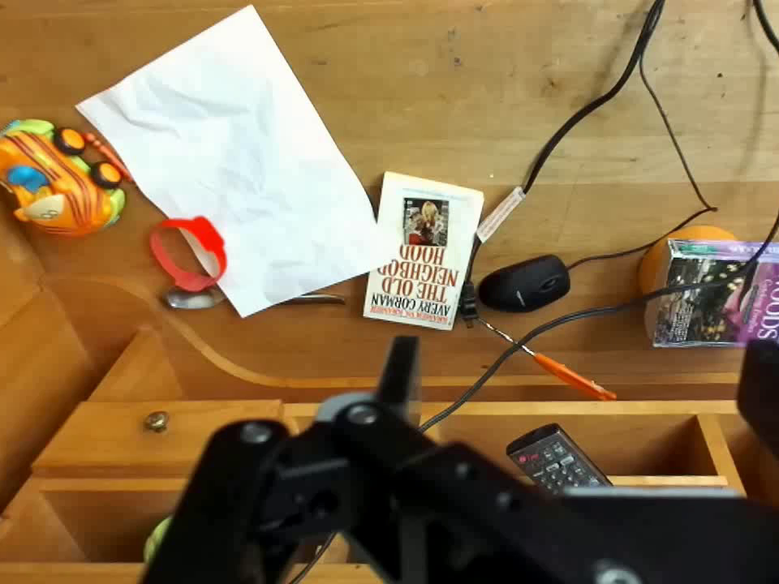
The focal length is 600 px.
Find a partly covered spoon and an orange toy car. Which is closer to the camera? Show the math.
Partly covered spoon: pixel (194, 298), depth ≈ 71.1 cm
Orange toy car: pixel (56, 178), depth ≈ 58.6 cm
Depths: 58.6 < 71.1
Closer to the camera: orange toy car
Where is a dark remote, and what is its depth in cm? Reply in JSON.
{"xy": [553, 457], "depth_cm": 47.8}
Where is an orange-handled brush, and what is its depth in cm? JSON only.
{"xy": [570, 375], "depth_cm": 68.3}
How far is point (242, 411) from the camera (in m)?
0.592
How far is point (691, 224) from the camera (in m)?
0.642
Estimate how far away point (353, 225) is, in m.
0.644
